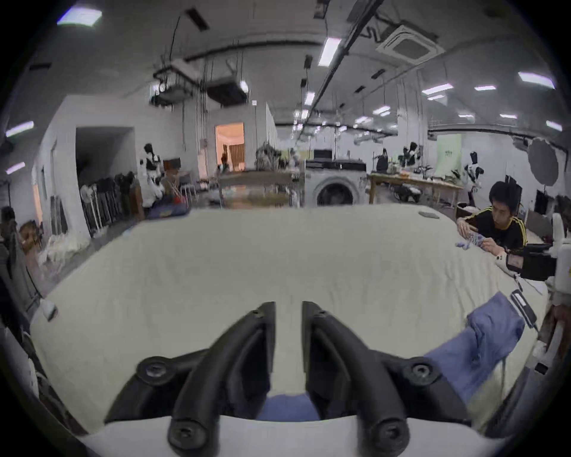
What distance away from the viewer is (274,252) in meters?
0.52

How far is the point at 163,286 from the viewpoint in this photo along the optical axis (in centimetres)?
34.4

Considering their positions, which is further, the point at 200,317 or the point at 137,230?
the point at 137,230

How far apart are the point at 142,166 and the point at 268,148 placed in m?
2.88

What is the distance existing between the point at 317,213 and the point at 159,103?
647.8 cm

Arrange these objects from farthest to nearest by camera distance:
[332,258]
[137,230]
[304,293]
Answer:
[137,230] > [332,258] > [304,293]

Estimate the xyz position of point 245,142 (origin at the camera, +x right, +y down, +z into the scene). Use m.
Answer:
(-1.474, -3.191, 5.621)

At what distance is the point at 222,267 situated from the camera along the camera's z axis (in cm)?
43.9

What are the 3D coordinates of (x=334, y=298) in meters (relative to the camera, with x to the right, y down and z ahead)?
(0.105, 0.152, 0.339)

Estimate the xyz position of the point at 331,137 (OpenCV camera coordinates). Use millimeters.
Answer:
(2193, -4378, 7219)

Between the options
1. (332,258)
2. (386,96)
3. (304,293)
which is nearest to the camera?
(304,293)

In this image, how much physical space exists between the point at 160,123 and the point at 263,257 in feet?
20.02

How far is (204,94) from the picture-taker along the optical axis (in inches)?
177.99

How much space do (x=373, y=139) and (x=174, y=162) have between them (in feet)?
28.20

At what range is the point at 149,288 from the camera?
32.5cm

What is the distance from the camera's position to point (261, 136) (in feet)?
18.31

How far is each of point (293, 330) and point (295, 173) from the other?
1417 millimetres

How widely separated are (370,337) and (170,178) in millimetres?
4968

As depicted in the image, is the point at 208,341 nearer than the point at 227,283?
Yes

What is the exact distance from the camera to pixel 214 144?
5.57 metres

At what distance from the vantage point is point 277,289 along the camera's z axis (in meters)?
0.37

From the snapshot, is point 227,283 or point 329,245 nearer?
point 227,283

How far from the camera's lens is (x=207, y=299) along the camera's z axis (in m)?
0.33
